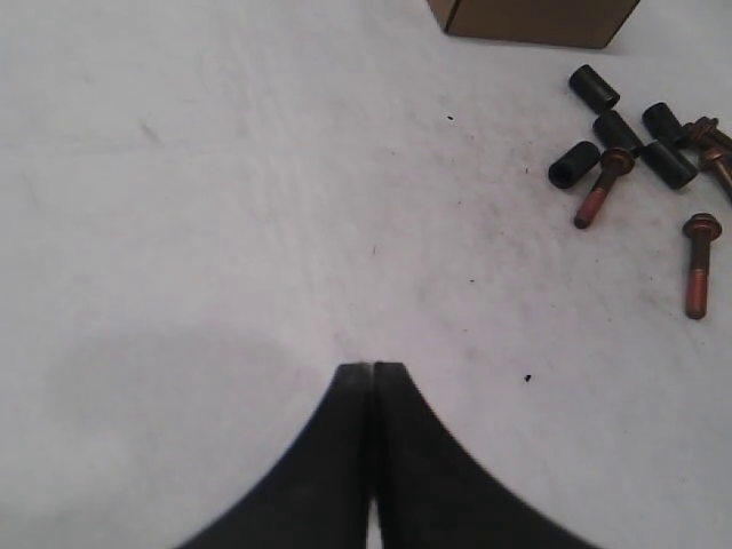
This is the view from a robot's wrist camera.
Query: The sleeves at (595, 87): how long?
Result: 35mm.
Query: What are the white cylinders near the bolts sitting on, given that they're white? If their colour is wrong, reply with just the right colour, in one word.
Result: Black
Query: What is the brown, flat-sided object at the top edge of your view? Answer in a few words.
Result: A cardboard box
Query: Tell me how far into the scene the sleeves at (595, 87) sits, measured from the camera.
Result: 391mm.
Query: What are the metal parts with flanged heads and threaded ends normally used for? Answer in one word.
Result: Fastening
